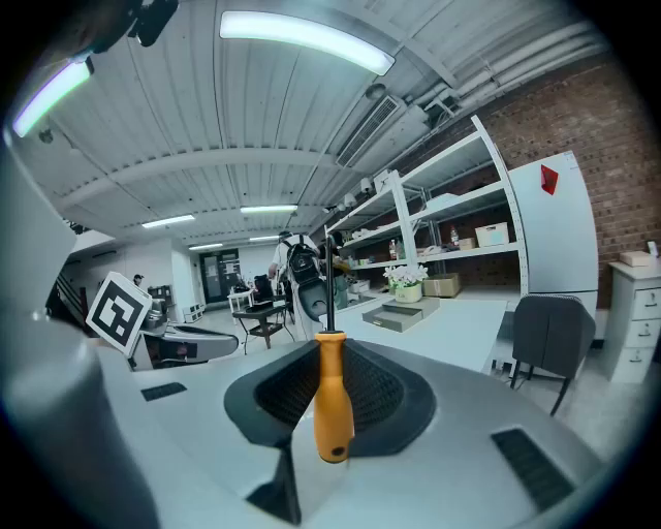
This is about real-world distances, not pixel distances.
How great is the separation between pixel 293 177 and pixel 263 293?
10.635 ft

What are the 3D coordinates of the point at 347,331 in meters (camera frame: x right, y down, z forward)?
(0.069, 0.289, 0.641)

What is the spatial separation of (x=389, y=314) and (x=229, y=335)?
2.347ft

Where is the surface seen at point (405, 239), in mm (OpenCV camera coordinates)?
(772, -260, 1538)

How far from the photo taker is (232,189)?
259.8 centimetres

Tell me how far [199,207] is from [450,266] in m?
4.799

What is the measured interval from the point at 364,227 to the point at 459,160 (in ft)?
6.864

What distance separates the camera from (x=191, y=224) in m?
3.437

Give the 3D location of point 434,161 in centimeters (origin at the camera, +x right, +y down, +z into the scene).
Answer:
(90.8, -90.5, 109.0)

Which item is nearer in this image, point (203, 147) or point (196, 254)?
point (203, 147)

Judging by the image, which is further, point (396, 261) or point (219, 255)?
point (219, 255)

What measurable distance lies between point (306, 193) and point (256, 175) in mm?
1278

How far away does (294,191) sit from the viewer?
329.0cm

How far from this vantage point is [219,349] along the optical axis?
168mm

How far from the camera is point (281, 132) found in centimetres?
164.5

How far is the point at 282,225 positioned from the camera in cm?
535.7

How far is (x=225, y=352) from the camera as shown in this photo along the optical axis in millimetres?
175

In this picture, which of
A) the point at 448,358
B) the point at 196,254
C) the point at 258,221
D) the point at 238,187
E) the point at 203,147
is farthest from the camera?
the point at 196,254

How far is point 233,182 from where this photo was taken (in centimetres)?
242.2

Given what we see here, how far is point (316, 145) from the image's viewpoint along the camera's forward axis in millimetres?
2019

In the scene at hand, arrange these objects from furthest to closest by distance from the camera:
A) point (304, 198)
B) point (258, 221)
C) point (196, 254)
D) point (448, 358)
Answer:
1. point (196, 254)
2. point (258, 221)
3. point (304, 198)
4. point (448, 358)

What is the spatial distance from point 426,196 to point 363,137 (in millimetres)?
1116

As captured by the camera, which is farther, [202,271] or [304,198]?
[202,271]
